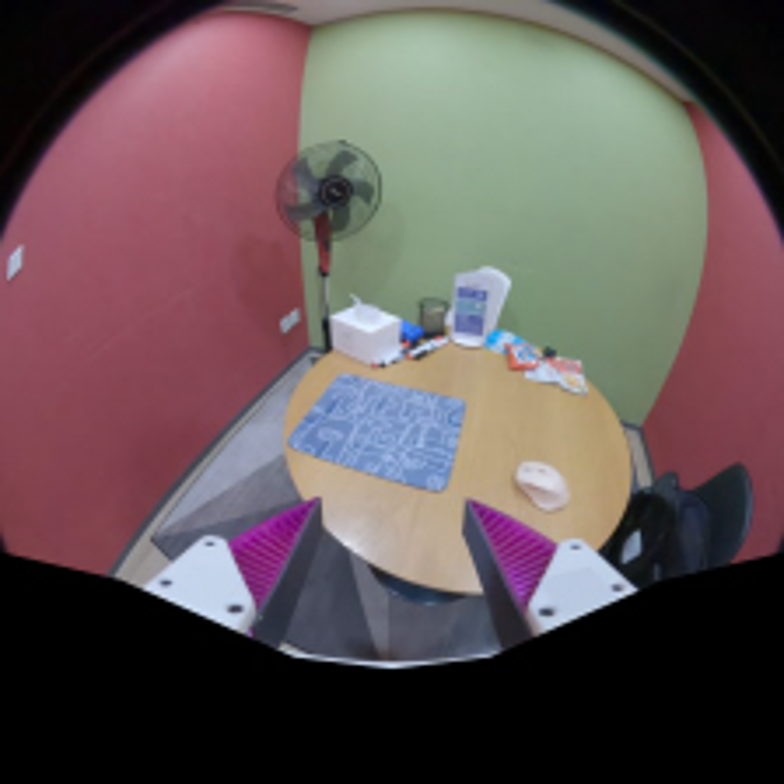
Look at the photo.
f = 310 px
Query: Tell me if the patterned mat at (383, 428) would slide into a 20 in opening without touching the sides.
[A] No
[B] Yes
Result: [B] Yes
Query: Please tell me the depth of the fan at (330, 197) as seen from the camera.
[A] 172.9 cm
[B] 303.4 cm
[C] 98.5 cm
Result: [C] 98.5 cm
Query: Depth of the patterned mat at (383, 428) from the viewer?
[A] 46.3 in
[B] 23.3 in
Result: [B] 23.3 in
